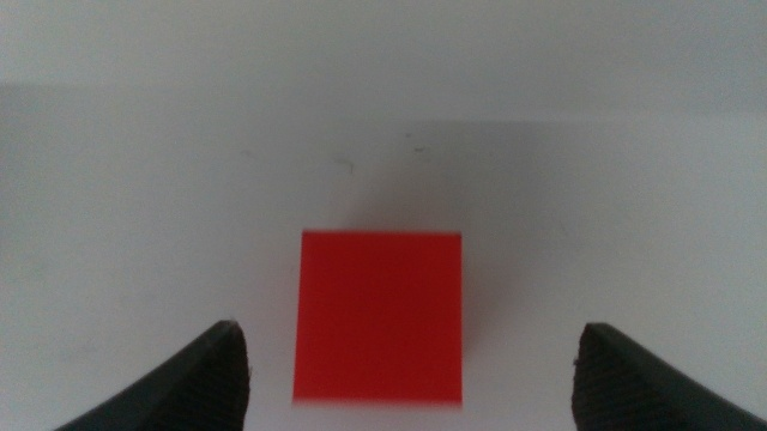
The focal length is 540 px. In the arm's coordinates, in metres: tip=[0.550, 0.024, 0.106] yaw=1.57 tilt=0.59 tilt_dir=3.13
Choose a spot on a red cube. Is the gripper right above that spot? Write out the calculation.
Red cube: at (379, 301)
Spot straight below the gripper: (402, 361)
Error right in the picture ~ -0.007 m
Error up in the picture ~ 0.017 m
Picture right, in the arm's axes = (cos(yaw), sin(yaw)) = (cos(1.57), sin(1.57)) = (0.001, 1.000)
Picture up, in the arm's axes = (-sin(yaw), cos(yaw)) = (-1.000, 0.001)
Move = error right * picture right + error up * picture up = -0.007 * (0.001, 1.000) + 0.017 * (-1.000, 0.001) = (-0.017, -0.007) m
Goal = tip + move = (0.550, 0.024) + (-0.017, -0.007) = (0.533, 0.017) m
Distance to move = sqrt((-0.017)**2 + (-0.007)**2) = 0.018 m
Lined up (within 0.02 m)? 0.018 < 0.02, so yes
